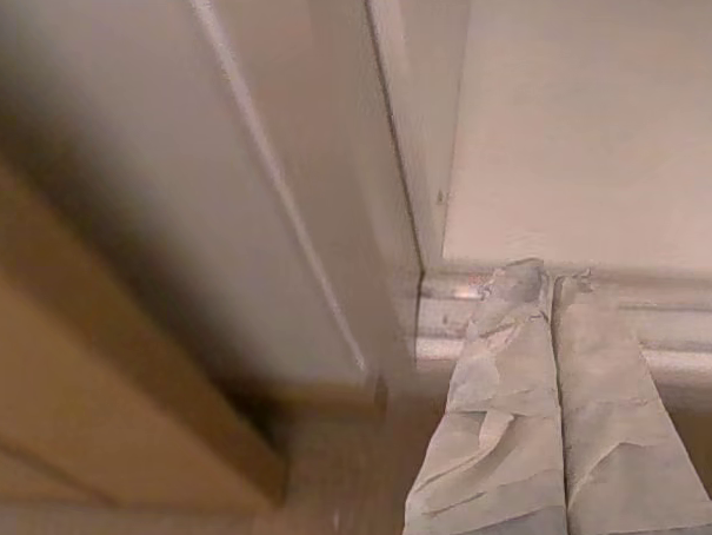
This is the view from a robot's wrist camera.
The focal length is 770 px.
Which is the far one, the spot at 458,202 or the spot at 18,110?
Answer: spot at 458,202
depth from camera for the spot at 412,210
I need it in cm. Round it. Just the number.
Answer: 66
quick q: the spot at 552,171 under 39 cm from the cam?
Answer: no
